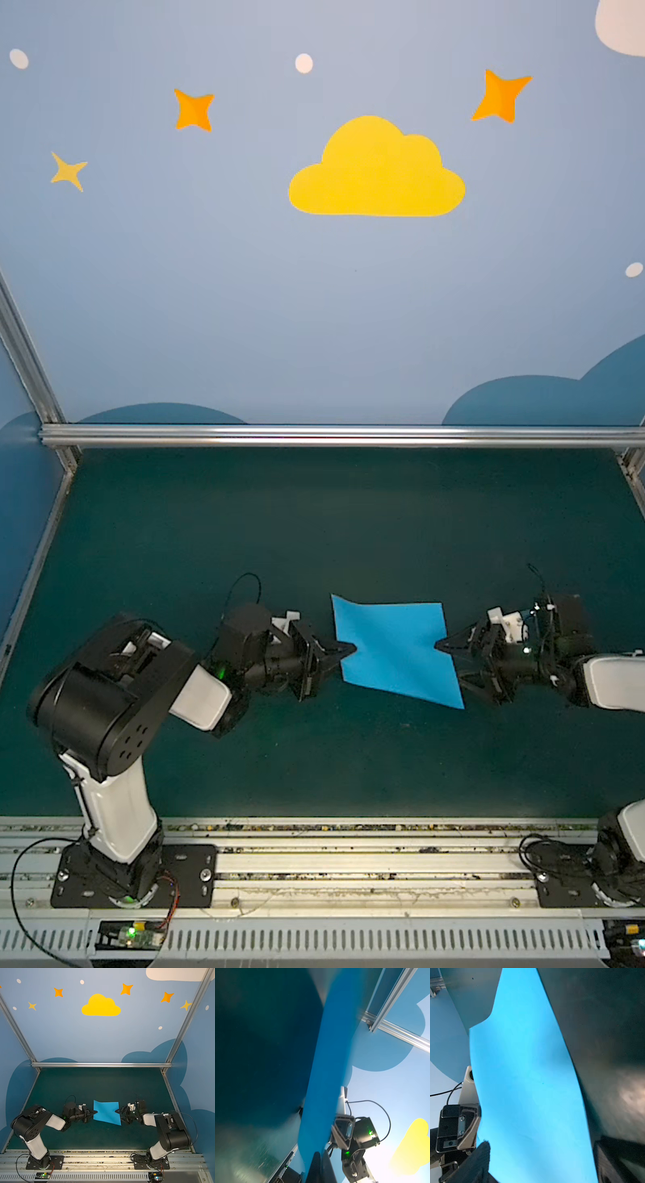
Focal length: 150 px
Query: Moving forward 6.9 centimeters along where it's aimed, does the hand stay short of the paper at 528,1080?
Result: No
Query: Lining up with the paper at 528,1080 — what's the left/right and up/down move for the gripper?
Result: Go 1.0 centimeters to the left and 1.5 centimeters up.
